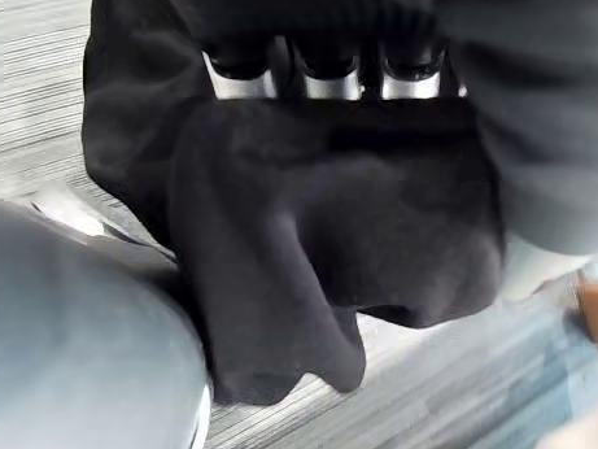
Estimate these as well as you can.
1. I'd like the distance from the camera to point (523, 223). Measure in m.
Somewhere near 0.079 meters.
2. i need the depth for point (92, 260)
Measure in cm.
It's roughly 9.3 centimeters from the lens.
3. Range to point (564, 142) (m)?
Close to 0.059 meters.
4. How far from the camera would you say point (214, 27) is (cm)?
Around 8.3 centimeters.
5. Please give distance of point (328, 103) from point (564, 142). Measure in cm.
The distance is about 4.9 centimeters.
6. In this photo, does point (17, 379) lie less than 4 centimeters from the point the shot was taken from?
no
